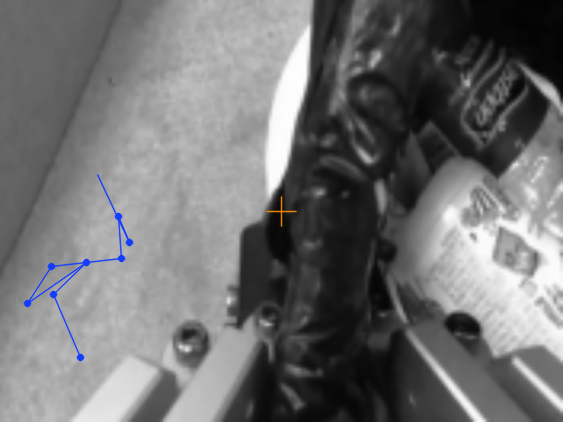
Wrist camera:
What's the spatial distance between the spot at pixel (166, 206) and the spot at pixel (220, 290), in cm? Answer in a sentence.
The distance is about 10.3 centimetres.
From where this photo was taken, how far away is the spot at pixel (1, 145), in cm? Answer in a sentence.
The camera is 38.4 centimetres from the spot at pixel (1, 145).
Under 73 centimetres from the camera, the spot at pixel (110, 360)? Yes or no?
Yes
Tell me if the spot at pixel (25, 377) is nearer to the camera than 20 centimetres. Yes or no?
No
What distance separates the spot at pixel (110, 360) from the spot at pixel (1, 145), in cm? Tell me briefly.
approx 20.8 centimetres
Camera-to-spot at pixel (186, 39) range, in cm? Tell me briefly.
Estimated at 53.5 centimetres.
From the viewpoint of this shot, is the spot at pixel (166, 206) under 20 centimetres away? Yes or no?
No
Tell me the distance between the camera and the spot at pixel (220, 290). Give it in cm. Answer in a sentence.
It's about 40.1 centimetres away.
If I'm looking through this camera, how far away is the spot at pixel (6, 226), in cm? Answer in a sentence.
It's roughly 41.3 centimetres from the lens.
